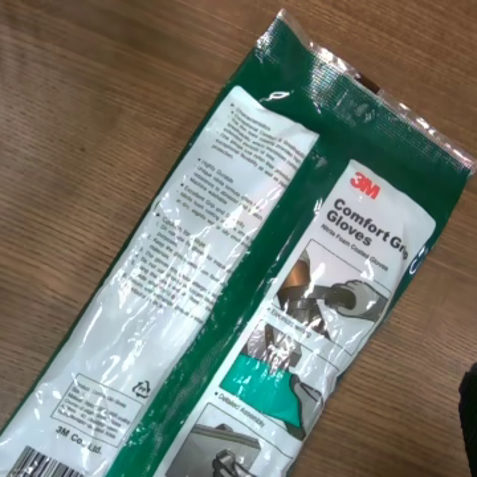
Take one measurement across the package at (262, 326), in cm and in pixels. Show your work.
True span ≈ 12.5 cm
Edge pixels: (128, 240), (339, 376)
Apparent span = √((339 − 128)² + (376 − 240)²) = 251 px
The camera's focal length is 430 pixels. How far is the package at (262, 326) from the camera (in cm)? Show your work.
Depth = focal length × true span ÷ apparent span = 430 × 12.5 ÷ 251 = 21.4 cm
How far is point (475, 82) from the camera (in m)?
0.25
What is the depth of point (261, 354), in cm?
21.2
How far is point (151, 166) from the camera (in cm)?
22.1
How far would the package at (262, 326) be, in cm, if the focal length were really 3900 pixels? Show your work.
Depth = focal length × true span ÷ apparent span = 3900 × 12.5 ÷ 251 = 194.2 cm
